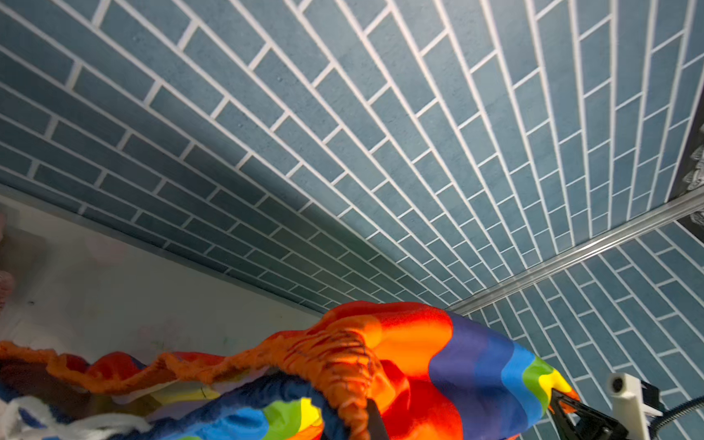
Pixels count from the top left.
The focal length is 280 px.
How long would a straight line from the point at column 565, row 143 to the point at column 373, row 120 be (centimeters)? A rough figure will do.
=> Roughly 36 centimeters.
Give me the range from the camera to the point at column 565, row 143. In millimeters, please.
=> Roughly 500 millimeters.
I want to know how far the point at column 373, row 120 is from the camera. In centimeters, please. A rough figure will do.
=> Roughly 40 centimeters.
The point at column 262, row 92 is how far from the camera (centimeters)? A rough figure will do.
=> Roughly 34 centimeters.
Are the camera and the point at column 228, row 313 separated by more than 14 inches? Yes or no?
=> Yes.
